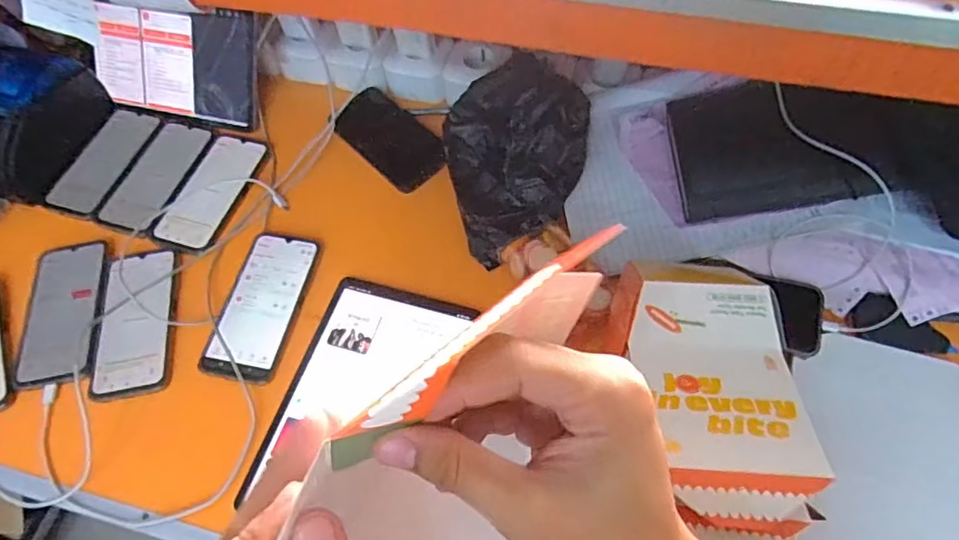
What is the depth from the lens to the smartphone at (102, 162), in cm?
72.5
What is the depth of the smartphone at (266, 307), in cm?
61.2
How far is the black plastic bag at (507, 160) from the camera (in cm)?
63.3
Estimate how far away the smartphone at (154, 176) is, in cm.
71.2
